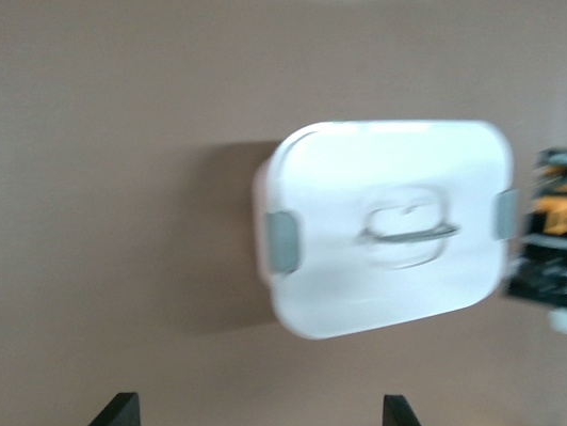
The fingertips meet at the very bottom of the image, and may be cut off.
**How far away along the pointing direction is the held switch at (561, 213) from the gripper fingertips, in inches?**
2 in.

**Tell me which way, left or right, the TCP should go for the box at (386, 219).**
Right.

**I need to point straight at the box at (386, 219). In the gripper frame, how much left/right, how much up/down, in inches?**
5 in right and 3 in up.

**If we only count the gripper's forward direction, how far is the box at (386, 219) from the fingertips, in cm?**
32 cm.

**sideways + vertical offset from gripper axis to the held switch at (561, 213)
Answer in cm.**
15 cm right and 8 cm up.

